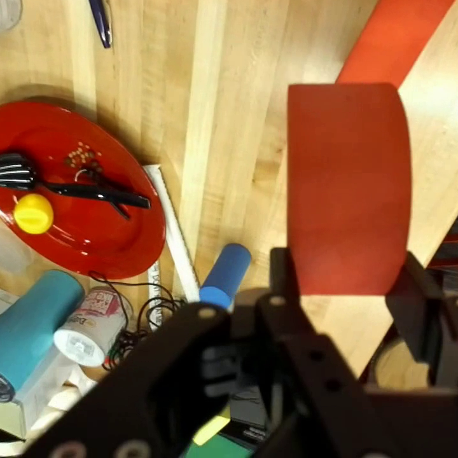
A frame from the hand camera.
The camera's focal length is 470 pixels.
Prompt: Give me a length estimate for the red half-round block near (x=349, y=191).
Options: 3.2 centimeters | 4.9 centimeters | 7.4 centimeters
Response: 7.4 centimeters

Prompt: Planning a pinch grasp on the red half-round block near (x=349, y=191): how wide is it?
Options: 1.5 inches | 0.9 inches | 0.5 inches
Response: 1.5 inches

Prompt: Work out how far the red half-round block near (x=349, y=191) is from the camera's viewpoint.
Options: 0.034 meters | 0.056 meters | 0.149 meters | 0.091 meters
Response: 0.149 meters

